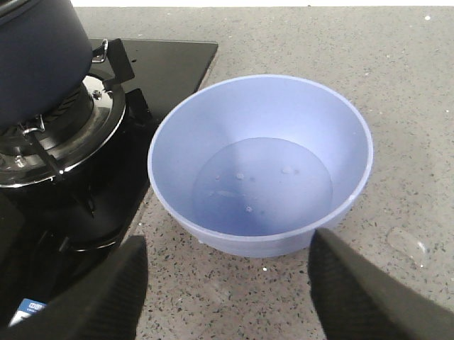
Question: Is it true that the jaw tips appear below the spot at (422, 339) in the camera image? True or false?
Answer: false

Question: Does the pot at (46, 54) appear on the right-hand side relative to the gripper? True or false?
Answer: false

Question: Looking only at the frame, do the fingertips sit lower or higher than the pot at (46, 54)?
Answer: lower

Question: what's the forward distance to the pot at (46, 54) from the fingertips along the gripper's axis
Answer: 7.6 in

